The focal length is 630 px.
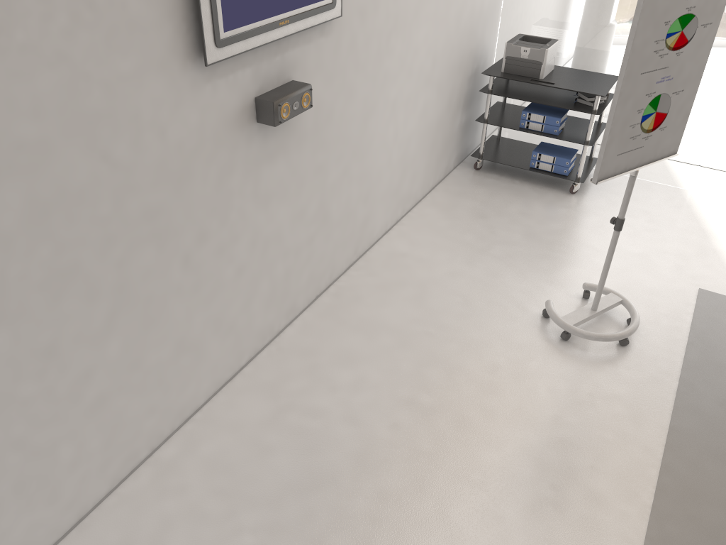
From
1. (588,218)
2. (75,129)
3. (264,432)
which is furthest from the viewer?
(588,218)

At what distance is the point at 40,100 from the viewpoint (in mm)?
1930

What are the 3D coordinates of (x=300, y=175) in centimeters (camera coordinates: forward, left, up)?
(337, 34, 52)

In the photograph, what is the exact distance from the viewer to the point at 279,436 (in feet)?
10.0

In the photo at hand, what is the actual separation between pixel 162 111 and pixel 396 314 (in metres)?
1.97

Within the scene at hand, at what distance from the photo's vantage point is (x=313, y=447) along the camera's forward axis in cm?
301

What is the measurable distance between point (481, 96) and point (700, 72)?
2657 mm

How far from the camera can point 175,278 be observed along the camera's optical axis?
2.73m

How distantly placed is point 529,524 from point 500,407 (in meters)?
0.67

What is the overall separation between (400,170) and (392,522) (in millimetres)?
2600

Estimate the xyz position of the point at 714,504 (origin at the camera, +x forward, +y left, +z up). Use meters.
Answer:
(2.79, -1.56, -1.03)

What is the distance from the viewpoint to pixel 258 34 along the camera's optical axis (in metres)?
2.64

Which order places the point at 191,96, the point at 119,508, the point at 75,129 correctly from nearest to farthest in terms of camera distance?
the point at 75,129 < the point at 191,96 < the point at 119,508

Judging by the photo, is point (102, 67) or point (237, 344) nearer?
point (102, 67)

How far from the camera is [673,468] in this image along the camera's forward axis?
9.68ft

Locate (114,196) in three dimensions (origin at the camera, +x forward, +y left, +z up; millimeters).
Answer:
(2297, 908, 278)

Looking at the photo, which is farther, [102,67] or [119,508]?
[119,508]

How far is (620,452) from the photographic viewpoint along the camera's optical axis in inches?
119

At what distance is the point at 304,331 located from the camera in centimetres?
371

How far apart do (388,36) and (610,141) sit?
1520 mm

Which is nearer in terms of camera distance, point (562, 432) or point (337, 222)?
point (562, 432)

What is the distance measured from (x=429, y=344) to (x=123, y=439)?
1.71 metres

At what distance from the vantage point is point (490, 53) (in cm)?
553
